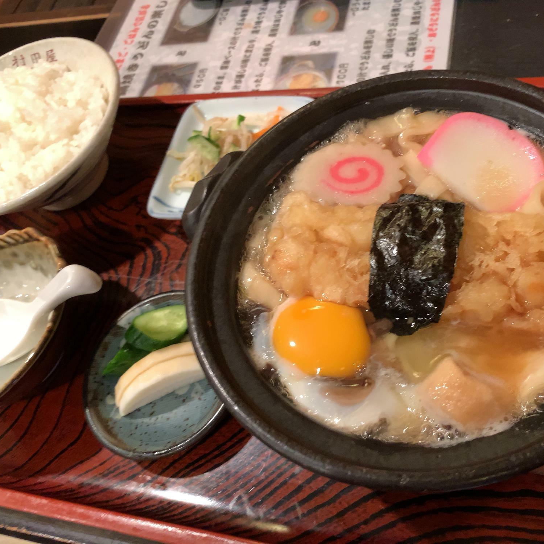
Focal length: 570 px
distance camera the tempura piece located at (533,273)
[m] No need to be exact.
The distance between the lens and the tempura piece located at (533,273) is 0.21 m.
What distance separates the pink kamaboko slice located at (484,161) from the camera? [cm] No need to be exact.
The pink kamaboko slice located at (484,161) sits 25 cm from the camera.
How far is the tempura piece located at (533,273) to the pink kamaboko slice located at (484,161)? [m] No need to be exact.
distance from the tempura piece located at (533,273) to the pink kamaboko slice located at (484,161) is roughly 0.06 m
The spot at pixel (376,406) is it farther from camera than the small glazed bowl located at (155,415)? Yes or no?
no
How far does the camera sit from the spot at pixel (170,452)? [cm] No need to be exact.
The spot at pixel (170,452) appears at a camera distance of 27 cm.
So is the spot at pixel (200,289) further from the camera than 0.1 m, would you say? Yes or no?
yes
